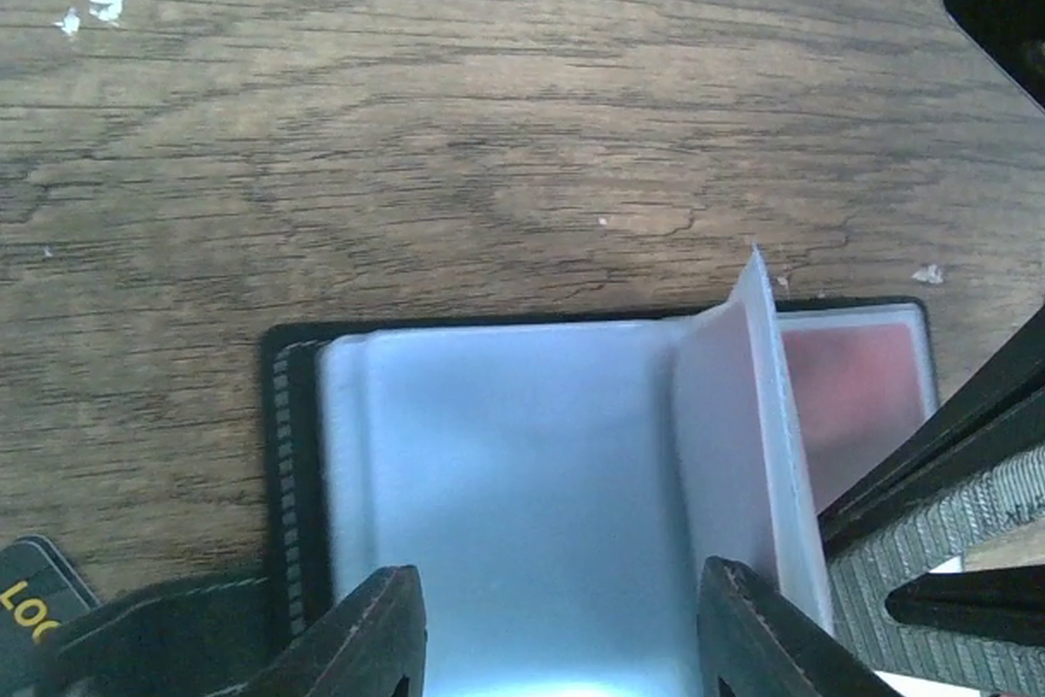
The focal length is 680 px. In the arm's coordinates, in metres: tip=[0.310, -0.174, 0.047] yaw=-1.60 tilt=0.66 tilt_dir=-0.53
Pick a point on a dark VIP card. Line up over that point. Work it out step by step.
Dark VIP card: at (43, 594)
Spot straight below the gripper: (502, 568)
Gap right in the image ~ -0.073 m
Gap up in the image ~ -0.001 m
Image right, in the arm's axes = (cos(yaw), sin(yaw)) = (cos(-1.60), sin(-1.60)) = (-0.029, -1.000)
Image up, in the arm's axes = (-sin(yaw), cos(yaw)) = (1.000, -0.029)
Move = gap right * image right + gap up * image up = -0.073 * (-0.029, -1.000) + (-0.001) * (1.000, -0.029) = (0.001, 0.073) m
Target = tip + move = (0.310, -0.174) + (0.001, 0.073) = (0.311, -0.101) m
Length of the move = sqrt(0.001**2 + 0.073**2) = 0.073 m
Already lined up (within 0.02 m)? 0.073 >= 0.02, so no
